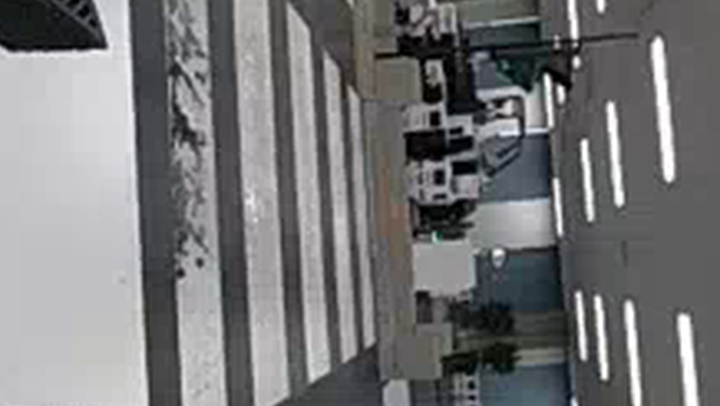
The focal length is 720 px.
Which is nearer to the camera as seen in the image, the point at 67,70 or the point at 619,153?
the point at 67,70

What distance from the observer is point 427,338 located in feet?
22.685

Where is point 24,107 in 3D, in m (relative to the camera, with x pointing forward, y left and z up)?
(0.484, 0.225, 0.064)

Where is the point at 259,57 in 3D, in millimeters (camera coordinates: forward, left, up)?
(3589, 499, 718)

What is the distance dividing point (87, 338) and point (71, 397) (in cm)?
4.7

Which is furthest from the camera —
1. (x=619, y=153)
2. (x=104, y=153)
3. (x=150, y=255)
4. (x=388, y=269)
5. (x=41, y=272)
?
(x=619, y=153)

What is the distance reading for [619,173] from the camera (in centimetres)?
833.2

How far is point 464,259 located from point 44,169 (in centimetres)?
863.4

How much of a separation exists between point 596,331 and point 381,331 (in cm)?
536.5

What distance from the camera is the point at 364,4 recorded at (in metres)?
6.692

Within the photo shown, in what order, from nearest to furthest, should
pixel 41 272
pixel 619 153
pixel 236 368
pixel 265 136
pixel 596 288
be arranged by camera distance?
pixel 41 272 < pixel 236 368 < pixel 265 136 < pixel 619 153 < pixel 596 288

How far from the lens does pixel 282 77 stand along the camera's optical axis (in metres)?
4.040

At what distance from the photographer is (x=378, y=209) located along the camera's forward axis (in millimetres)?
7112

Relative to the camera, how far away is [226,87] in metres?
3.112

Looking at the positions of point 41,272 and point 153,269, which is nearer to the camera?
point 41,272

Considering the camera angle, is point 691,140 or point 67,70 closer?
point 67,70

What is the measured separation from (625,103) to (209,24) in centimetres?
603.7

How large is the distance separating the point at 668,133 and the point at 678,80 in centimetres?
50.5

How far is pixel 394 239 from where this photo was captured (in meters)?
7.438

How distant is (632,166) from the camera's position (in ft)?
25.243

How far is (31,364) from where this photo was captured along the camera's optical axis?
46.3 centimetres

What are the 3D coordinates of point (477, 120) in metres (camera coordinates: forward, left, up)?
(11.137, -1.810, 1.266)

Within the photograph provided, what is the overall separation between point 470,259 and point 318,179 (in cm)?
466.3
